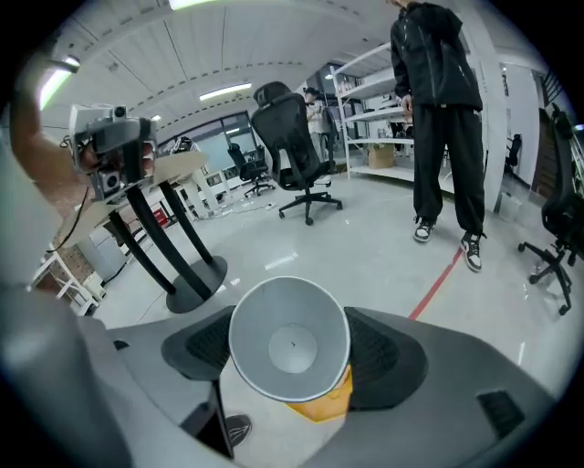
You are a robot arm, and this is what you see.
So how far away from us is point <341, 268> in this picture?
approximately 0.774 meters

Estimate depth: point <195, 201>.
approximately 2.116 meters

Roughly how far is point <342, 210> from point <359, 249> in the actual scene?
approximately 0.639 meters

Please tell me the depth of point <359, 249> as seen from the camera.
approximately 0.858 meters

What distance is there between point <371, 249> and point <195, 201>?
approximately 2.635 meters

